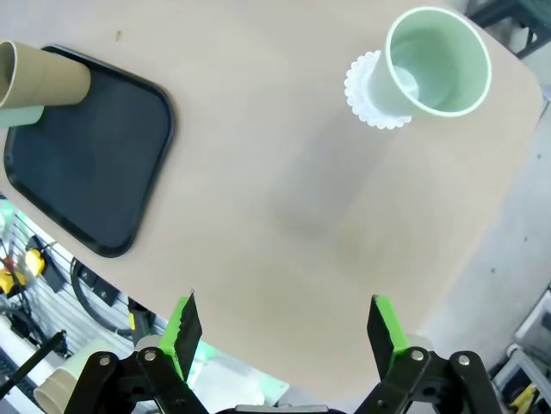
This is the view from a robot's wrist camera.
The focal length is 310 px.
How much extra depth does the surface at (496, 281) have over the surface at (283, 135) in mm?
approx. 876 millimetres
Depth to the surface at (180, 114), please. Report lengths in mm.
approx. 373 millimetres
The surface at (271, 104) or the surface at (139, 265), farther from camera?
the surface at (139, 265)
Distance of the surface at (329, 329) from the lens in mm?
approx. 420 millimetres
